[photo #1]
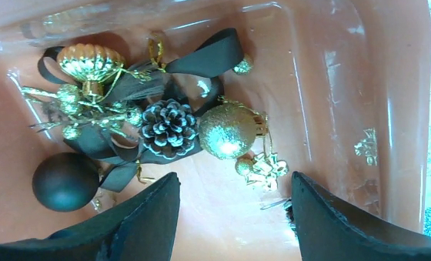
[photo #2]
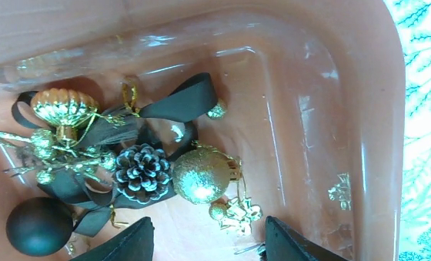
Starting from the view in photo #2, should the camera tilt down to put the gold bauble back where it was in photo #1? Yes
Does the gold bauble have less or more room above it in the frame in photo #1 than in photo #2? Less
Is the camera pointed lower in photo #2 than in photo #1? No
